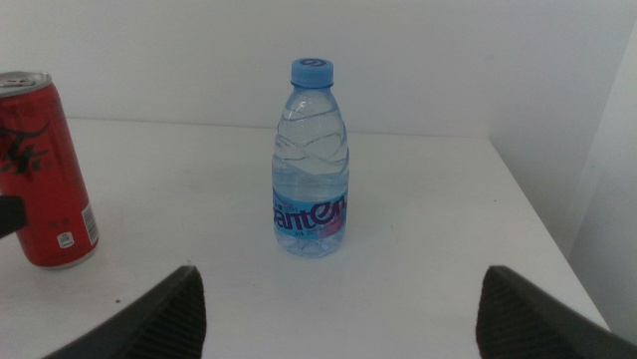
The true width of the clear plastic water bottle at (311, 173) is 61 mm.
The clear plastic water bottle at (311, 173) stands 165 mm high.
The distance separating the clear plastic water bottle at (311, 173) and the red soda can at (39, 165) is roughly 196 mm.
